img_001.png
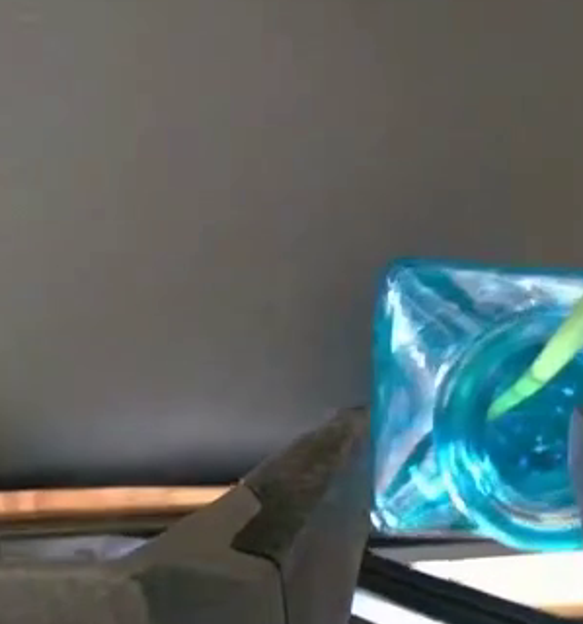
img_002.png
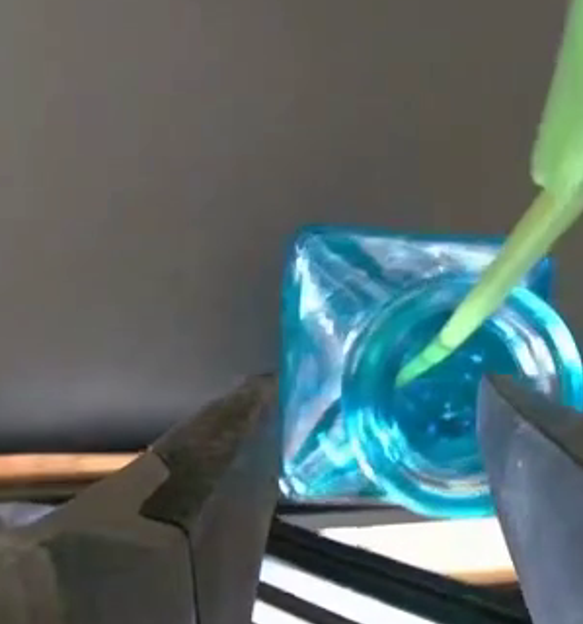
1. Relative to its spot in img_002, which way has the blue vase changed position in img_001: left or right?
right
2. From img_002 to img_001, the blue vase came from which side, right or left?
left
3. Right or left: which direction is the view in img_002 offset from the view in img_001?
right
